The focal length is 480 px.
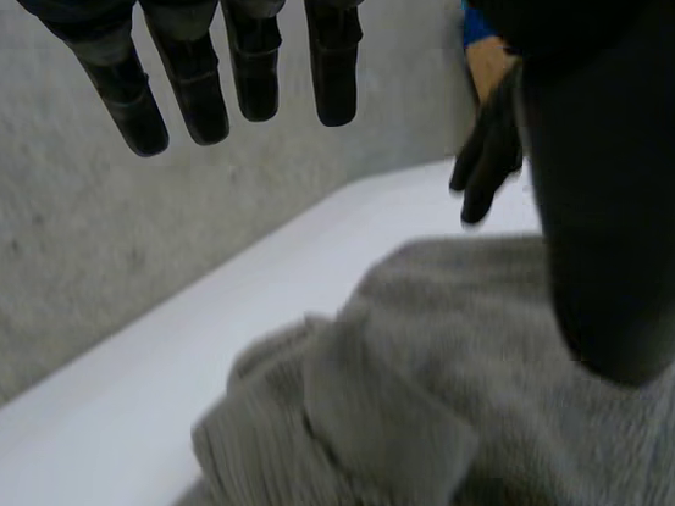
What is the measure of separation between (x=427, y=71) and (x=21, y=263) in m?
0.931

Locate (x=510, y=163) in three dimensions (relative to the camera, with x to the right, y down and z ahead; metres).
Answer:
(0.080, -0.041, 0.221)

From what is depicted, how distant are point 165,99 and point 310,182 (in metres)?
0.287

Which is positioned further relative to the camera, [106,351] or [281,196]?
[281,196]

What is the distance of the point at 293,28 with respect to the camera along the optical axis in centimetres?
85.7

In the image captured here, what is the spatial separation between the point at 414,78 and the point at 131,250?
0.754 m

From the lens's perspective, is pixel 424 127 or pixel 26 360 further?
pixel 424 127

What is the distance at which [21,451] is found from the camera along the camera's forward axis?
1.393 ft

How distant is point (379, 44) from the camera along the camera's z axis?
3.332ft

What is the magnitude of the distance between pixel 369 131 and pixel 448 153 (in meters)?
0.294

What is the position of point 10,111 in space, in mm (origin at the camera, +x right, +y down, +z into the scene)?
(-376, -163, 559)

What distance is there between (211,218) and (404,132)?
1.734 feet

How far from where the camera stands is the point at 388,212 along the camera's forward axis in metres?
0.625

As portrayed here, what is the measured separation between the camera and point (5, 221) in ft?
1.803

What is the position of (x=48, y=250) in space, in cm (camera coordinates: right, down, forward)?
(-34.6, -0.3, 57.8)

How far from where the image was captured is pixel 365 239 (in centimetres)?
55.5

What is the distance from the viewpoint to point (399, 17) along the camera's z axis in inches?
42.06

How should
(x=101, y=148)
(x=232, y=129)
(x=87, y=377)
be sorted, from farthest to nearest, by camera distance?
(x=232, y=129)
(x=101, y=148)
(x=87, y=377)

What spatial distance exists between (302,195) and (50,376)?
47.4cm

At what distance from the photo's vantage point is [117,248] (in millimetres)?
634

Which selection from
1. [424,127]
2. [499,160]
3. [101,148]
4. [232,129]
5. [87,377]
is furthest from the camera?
[424,127]

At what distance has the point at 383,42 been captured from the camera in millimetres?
1026

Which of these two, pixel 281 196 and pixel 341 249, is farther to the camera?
pixel 281 196
